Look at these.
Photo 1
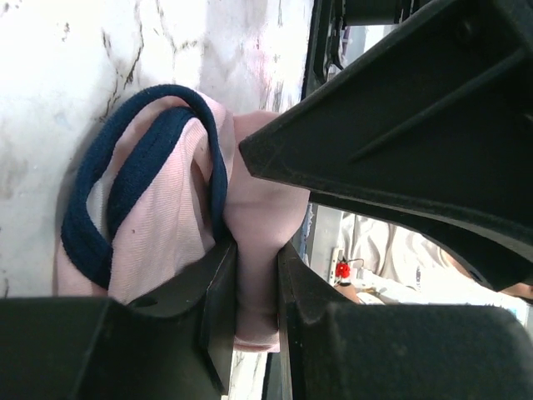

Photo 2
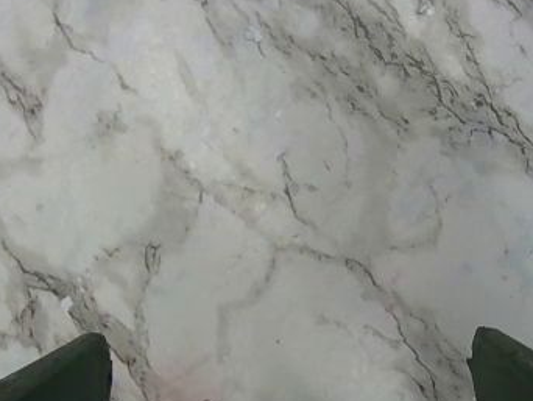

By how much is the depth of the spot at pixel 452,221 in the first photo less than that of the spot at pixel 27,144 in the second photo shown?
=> 20.7 cm.
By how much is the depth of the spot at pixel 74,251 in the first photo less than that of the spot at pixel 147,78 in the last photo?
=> 20.2 cm.
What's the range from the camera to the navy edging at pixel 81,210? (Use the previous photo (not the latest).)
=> 6.9 cm.
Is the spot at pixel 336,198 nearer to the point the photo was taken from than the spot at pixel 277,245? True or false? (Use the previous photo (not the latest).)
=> False.
